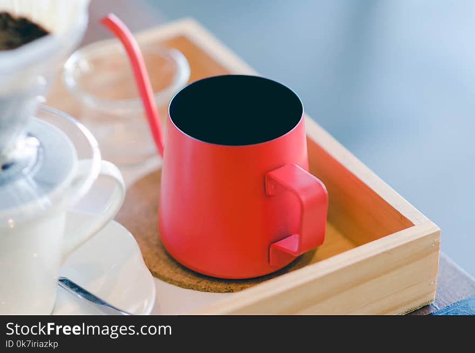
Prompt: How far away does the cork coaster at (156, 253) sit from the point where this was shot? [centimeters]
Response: approximately 57.5cm

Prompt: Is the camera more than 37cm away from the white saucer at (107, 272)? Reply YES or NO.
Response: YES

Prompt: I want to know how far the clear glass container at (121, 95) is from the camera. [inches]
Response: approximately 28.6in

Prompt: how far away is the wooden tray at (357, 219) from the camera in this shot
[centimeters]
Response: approximately 57.6cm

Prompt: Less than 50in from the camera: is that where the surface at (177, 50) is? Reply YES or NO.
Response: YES

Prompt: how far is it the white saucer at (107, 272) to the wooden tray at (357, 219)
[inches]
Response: approximately 5.5in

